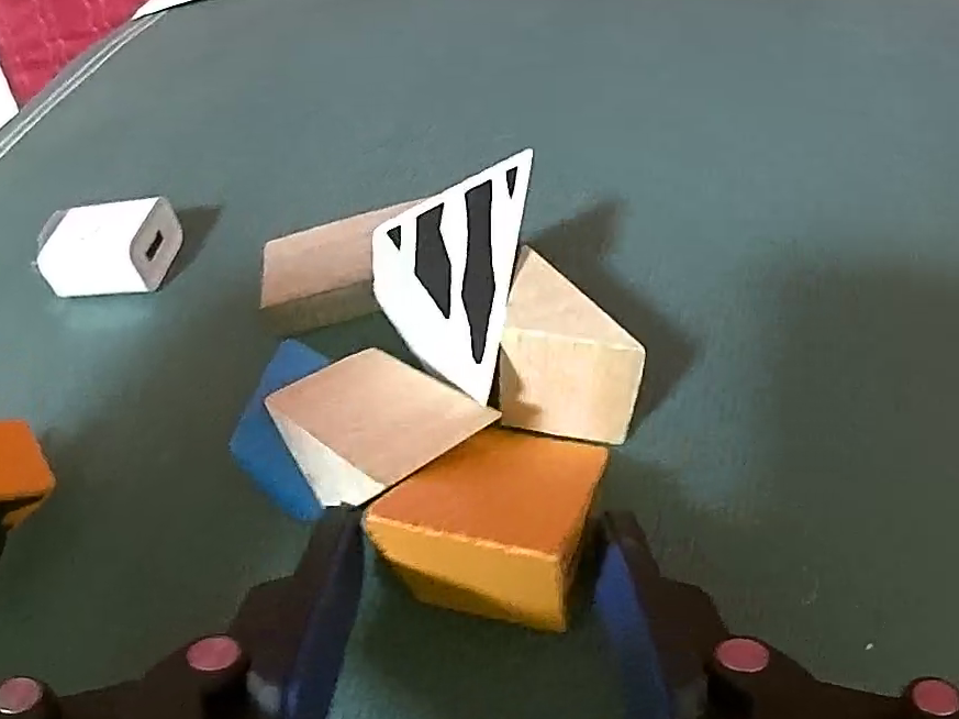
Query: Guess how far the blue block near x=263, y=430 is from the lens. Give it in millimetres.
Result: Roughly 128 mm.
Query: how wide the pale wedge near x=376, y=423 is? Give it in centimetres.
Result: Roughly 3.2 cm.
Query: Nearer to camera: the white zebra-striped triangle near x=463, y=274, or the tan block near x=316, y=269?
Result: The white zebra-striped triangle.
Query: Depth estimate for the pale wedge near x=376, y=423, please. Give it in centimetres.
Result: Roughly 12.2 cm.
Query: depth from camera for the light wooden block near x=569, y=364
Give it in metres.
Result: Roughly 0.130 m.
